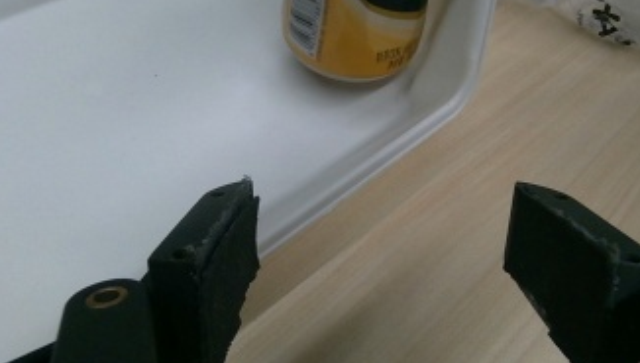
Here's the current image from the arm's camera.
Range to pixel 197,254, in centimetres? 7.0 cm
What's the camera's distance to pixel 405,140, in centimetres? 16.7 cm
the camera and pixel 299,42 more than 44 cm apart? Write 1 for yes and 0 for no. 0
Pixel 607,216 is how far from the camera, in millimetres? 174 mm
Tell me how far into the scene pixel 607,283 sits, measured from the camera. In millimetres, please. 68 mm
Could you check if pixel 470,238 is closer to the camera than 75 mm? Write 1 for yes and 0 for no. 0
